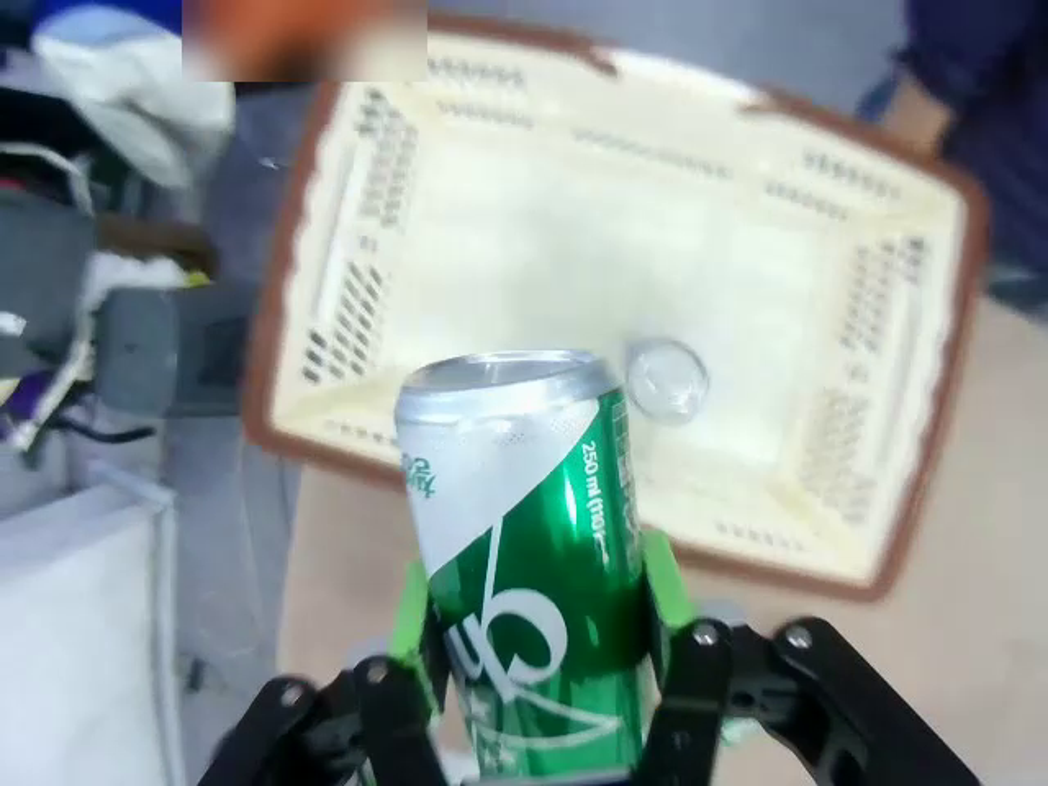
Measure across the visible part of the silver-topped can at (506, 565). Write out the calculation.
True size ≈ 4.6 cm
Edges: (430, 574), (639, 551)
Size in the image = √((639 - 430)² + (574 - 551)²) = 210 px
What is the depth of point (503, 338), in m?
0.485
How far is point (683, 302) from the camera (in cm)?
47.8
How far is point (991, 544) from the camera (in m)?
0.518
